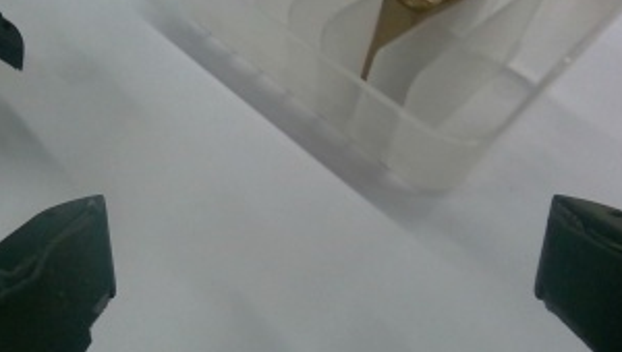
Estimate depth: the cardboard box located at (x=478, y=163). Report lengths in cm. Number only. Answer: Not found
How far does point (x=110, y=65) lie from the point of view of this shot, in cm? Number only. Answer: 27.1
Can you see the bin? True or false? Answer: True
